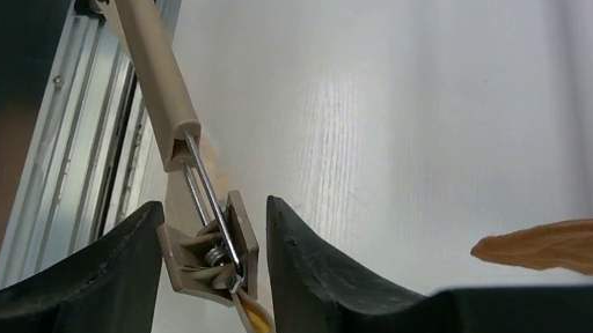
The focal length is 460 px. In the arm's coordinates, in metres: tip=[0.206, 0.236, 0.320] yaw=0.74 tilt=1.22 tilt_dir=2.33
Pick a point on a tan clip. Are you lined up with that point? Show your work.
Tan clip: pixel (198, 274)
Spot straight below the gripper: (214, 209)
Offset right in the image ≈ -0.004 m
Offset up in the image ≈ -0.021 m
Image right, in the arm's axes = (cos(yaw), sin(yaw)) = (cos(0.74), sin(0.74)) = (0.738, 0.674)
Image up, in the arm's axes = (-sin(yaw), cos(yaw)) = (-0.674, 0.738)
Move = offset right × image right + offset up × image up = -0.004 × (0.738, 0.674) + (-0.021) × (-0.674, 0.738) = (0.011, -0.018) m
Target = tip + move = (0.206, 0.236) + (0.011, -0.018) = (0.217, 0.218) m
Distance to move = √(0.011² + (-0.018)²) = 0.021 m
Lined up (within 0.02 m)? 0.021 ≥ 0.02, so no
